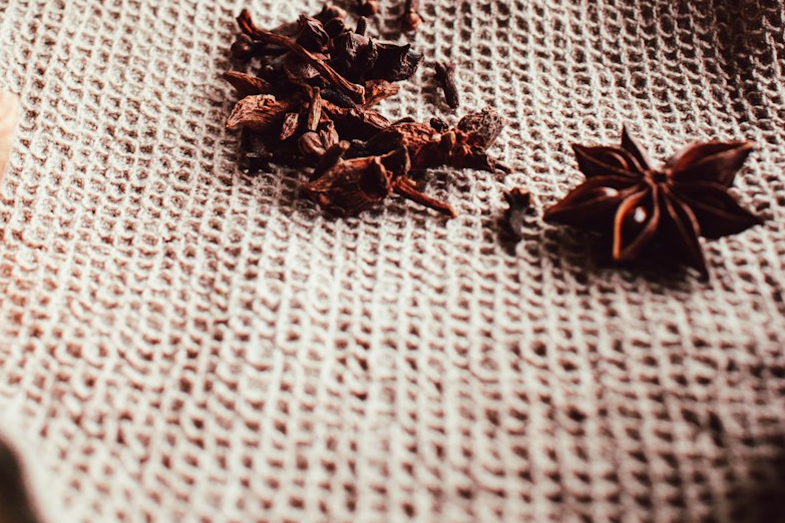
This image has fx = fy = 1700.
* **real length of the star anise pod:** 37mm
